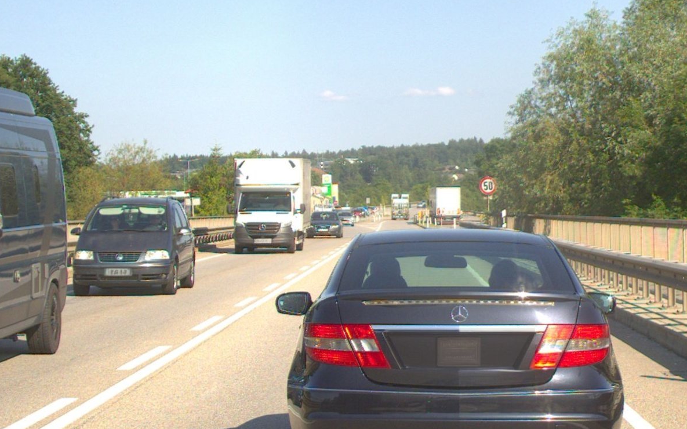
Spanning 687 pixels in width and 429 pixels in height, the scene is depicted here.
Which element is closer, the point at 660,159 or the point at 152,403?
the point at 152,403

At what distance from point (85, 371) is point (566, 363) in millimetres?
9928

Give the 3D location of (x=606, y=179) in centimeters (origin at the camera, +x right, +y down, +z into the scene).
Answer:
(922, -123, 6935)

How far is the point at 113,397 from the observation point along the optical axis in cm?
1576

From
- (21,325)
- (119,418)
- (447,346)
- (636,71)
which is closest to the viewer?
(447,346)

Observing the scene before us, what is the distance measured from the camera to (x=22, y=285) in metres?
18.1

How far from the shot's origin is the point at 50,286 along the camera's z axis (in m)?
19.5

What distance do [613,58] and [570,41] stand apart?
2105mm

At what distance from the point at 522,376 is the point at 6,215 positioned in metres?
8.67

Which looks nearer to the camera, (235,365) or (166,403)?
(166,403)

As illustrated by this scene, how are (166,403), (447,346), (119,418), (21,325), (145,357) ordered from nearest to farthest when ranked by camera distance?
(447,346)
(119,418)
(166,403)
(21,325)
(145,357)

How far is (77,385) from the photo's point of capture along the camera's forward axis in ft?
55.3

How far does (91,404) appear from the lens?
15195mm

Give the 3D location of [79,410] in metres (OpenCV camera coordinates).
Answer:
(-1.97, 1.46, 14.90)

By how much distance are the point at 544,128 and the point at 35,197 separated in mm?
50594

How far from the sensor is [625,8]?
6836cm

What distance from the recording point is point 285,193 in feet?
220

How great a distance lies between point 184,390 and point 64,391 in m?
0.97

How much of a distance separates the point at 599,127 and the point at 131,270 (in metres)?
38.2

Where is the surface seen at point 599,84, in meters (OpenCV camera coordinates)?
(8.70, -4.39, 67.17)

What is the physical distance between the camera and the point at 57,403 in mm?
15347

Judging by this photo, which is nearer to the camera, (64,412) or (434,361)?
(434,361)

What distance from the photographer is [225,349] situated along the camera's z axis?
67.9ft
